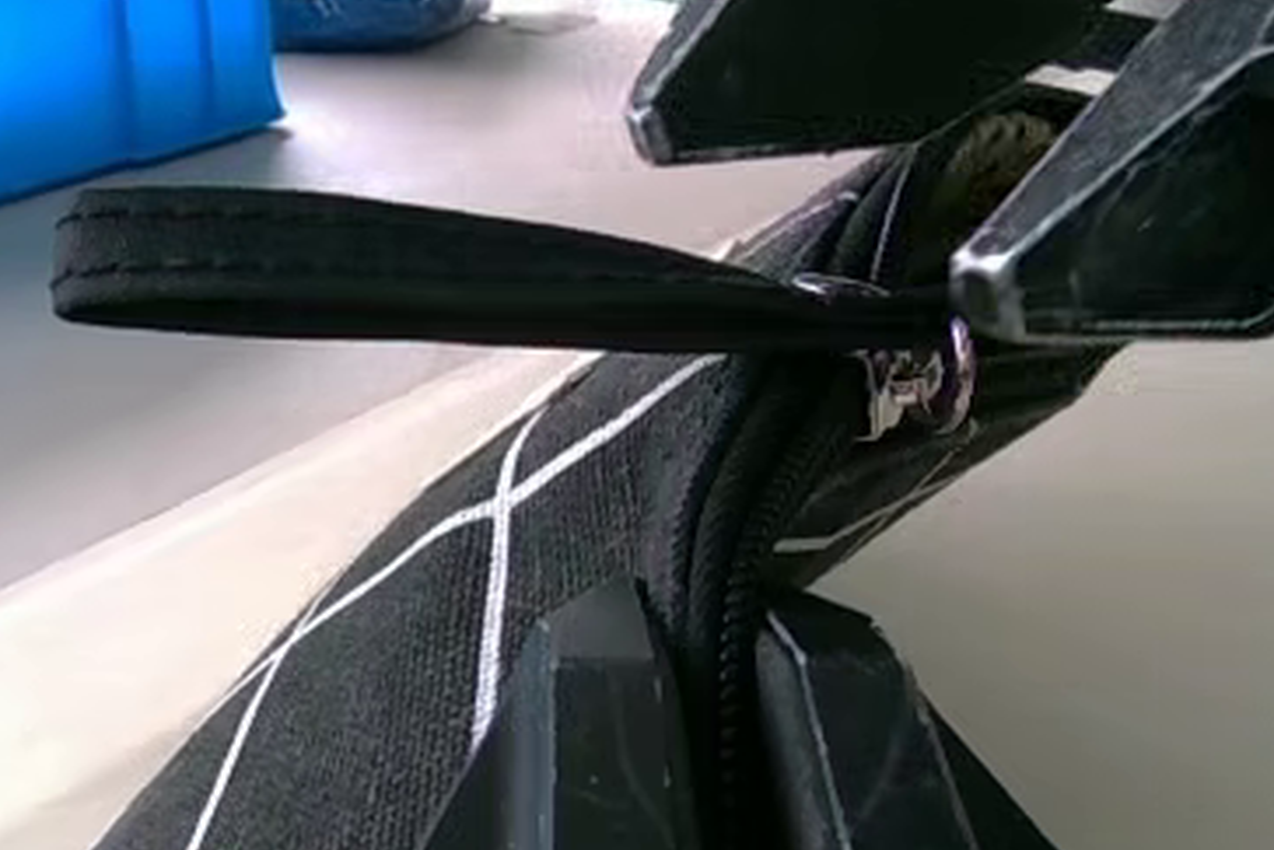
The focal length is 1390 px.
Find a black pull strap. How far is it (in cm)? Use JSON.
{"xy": [208, 264], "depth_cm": 8.5}
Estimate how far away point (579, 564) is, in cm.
10.9
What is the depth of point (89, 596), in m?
0.245
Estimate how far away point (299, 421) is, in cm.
30.7
